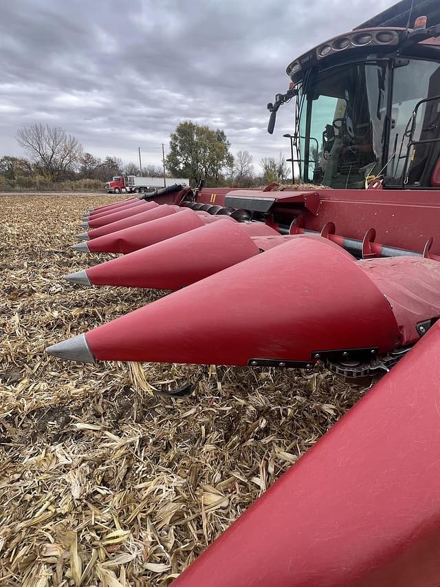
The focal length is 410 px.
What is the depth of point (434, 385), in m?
1.45
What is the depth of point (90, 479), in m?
2.01
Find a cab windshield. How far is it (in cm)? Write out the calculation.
Location: (343, 124)
Endpoints: (331, 186), (354, 64)
Span in the image = sqrt((354 - 331)^2 + (186 - 64)^2) = 124 px
Actual span: about 152.2 cm
Distance from the camera = focal length * actual span / span in the image = 410 * 152.2 / 124 = 503.2 cm
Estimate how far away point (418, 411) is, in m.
1.41
